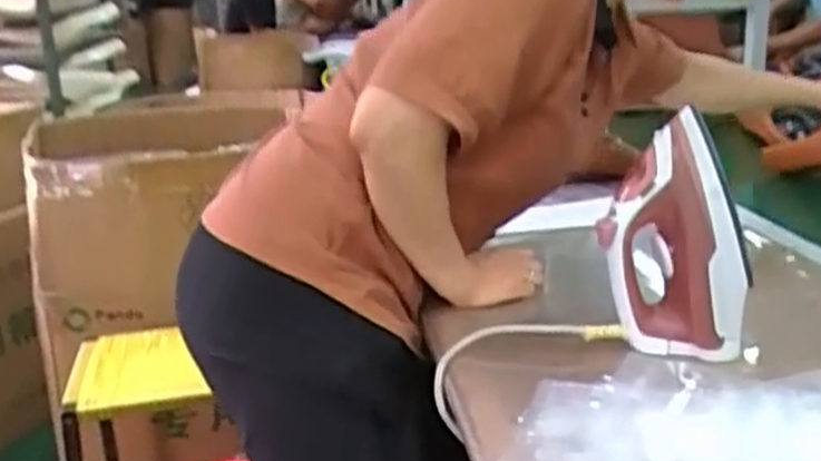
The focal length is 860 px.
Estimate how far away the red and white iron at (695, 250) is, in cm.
80.6
